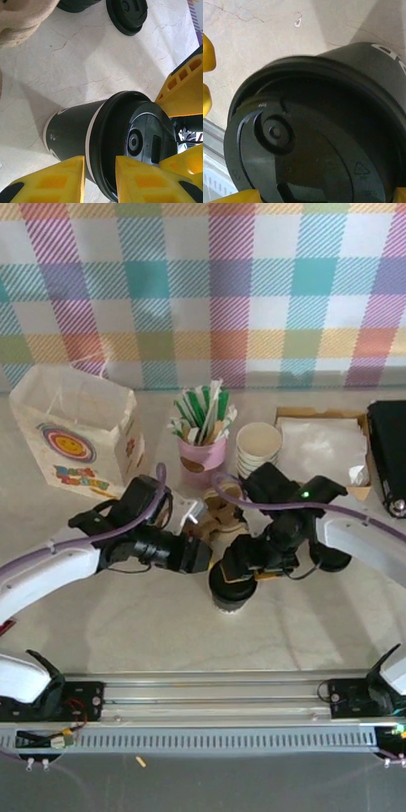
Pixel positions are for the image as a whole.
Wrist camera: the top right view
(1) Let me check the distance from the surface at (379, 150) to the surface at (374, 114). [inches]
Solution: approx 0.5 inches
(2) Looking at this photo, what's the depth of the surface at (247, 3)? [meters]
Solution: Looks like 0.227 meters.
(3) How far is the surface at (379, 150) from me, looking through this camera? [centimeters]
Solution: Estimated at 7.8 centimeters.
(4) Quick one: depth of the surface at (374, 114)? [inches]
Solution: Around 3.3 inches.
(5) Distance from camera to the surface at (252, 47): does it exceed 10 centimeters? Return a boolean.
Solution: True
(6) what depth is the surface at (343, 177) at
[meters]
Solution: The depth is 0.080 meters.
